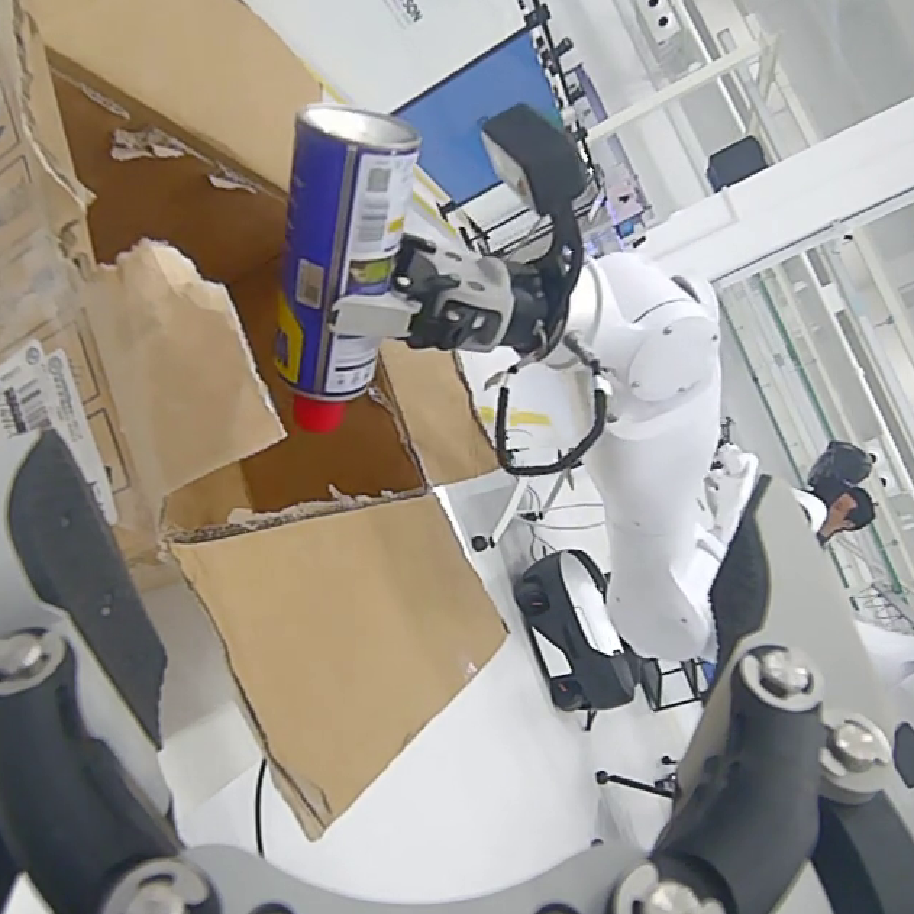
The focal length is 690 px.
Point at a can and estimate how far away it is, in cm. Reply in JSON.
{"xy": [352, 162], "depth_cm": 31.9}
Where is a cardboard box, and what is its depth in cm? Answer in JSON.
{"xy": [63, 242], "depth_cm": 17.5}
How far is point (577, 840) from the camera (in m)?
2.622
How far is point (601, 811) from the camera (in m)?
2.962
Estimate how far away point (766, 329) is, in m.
6.487
